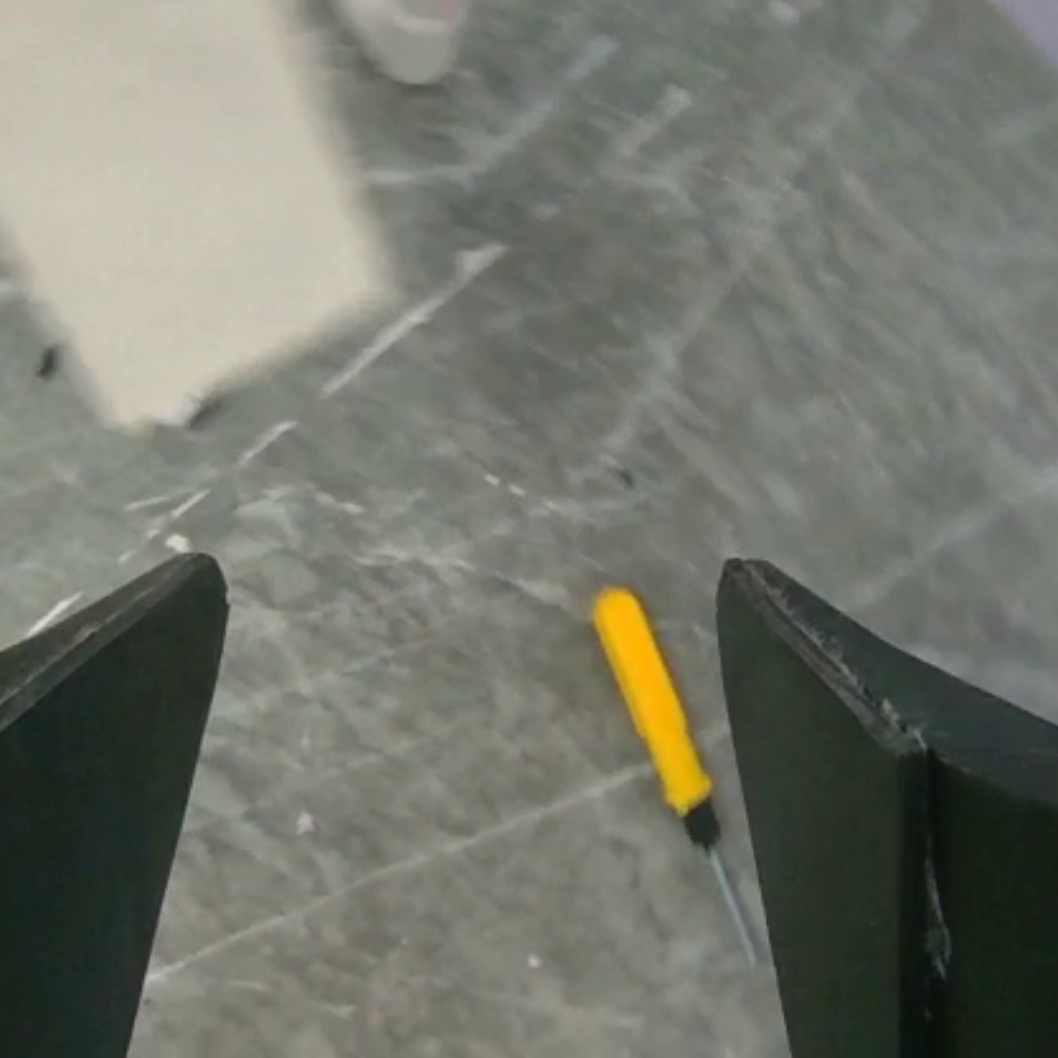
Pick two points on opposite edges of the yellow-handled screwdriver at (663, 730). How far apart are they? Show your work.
Actual span ≈ 15.2 cm
Edge pixels: (607, 589), (756, 961)
Span in the image = √((756 - 607)² + (961 - 589)²) = 401 px
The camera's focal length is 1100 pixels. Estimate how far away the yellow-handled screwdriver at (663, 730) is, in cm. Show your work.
Depth = focal length × actual span / span in the image = 1100 × 15.2 / 401 = 41.7 cm
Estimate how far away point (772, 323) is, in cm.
47.4
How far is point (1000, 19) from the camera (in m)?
0.53
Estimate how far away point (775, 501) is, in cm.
45.8
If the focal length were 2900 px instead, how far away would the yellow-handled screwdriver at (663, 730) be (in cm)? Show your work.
Depth = focal length × actual span / span in the image = 2900 × 15.2 / 401 = 109.9 cm
